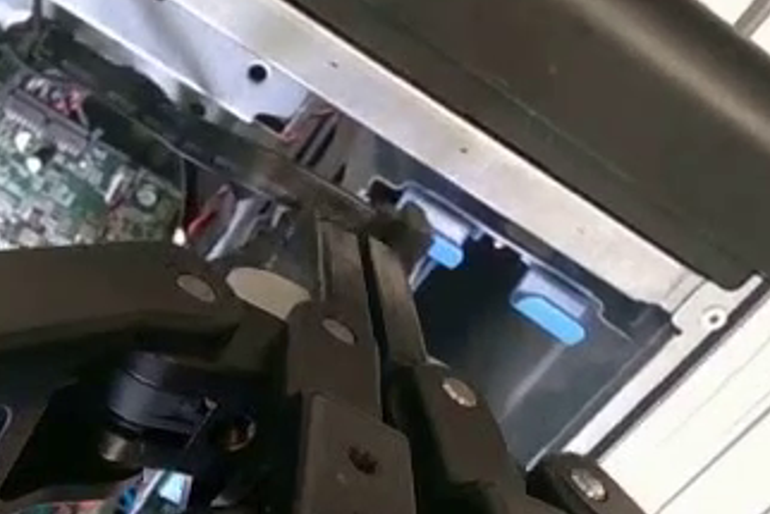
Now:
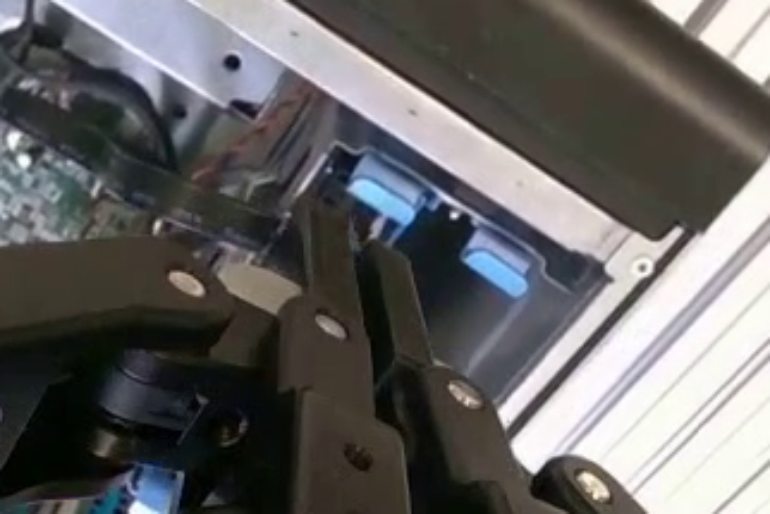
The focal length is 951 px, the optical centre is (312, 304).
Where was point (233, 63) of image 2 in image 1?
[258, 74]
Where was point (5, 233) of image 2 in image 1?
[15, 237]
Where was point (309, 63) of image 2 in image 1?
[349, 96]
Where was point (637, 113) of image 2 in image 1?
[717, 154]
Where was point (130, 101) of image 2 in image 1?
[145, 104]
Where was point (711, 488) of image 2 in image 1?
[750, 501]
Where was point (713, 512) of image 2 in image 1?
out of view
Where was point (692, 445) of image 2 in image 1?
[731, 458]
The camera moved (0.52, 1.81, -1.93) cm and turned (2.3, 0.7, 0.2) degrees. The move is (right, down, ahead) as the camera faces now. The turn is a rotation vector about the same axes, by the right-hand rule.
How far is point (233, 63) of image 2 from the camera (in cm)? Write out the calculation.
Same point in image 1: (258, 74)
Lens distortion: small
Corrected for the turn = (258, 74) rotated by (-2.3, -0.7, -0.2) degrees = (246, 114)
Shift in y = 114 - 63 = 51 px
Pixels from centre = 114 - 304 = -190 px
Depth = (focal length * move down - pixels from centre * move ahead) / shift = (951 * 1.81 - (-190) * (-1.93)) / 51 = (1721.31 - 366.7) / 51 = 1354.61 / 51 = 26.6 cm
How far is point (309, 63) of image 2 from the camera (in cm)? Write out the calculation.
Same point in image 1: (349, 96)
Lens distortion: small
Corrected for the turn = (349, 96) rotated by (-2.3, -0.7, -0.2) degrees = (336, 136)
Shift in y = 136 - 63 = 73 px
Pixels from centre = 136 - 304 = -168 px
Depth = (focal length * move down - pixels from centre * move ahead) / shift = (951 * 1.81 - (-168) * (-1.93)) / 73 = (1721.31 - 324.24) / 73 = 1397.07 / 73 = 19.1 cm
